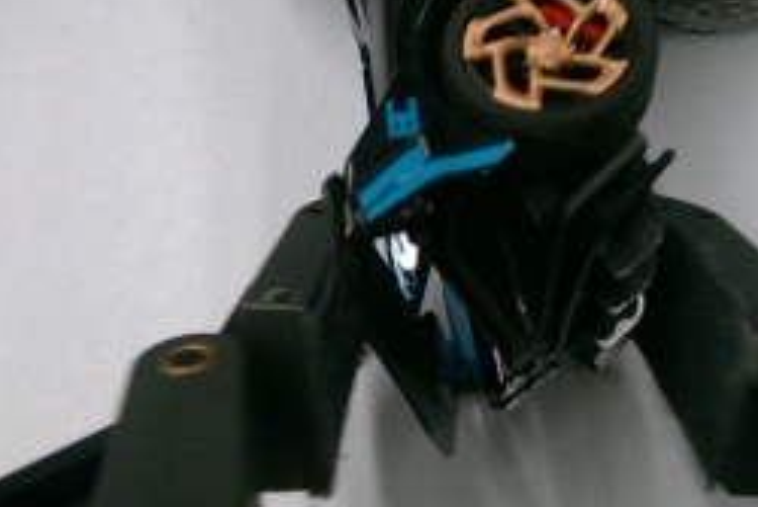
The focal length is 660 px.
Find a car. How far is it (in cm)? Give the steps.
Location: (501, 174)
Edge pixels: (368, 130), (635, 130)
Apparent size = 635 − 368 = 267 px
True size ≈ 3.1 cm
Distance = focal length × true size / apparent size = 660 × 3.1 / 267 = 7.7 cm
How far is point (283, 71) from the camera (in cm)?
15.3
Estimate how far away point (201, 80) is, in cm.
15.5
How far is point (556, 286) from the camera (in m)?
0.073
